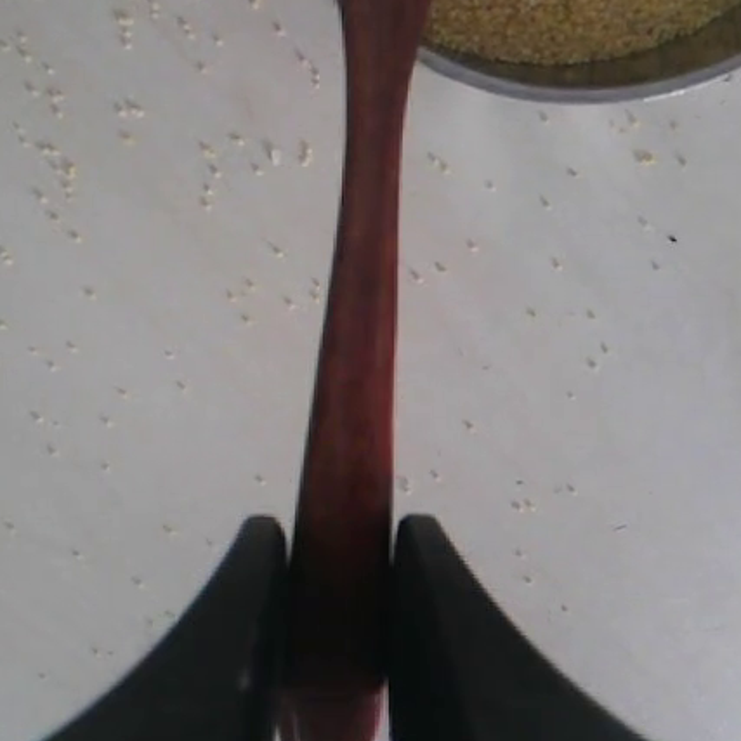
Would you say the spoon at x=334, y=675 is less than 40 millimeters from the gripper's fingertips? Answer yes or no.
yes
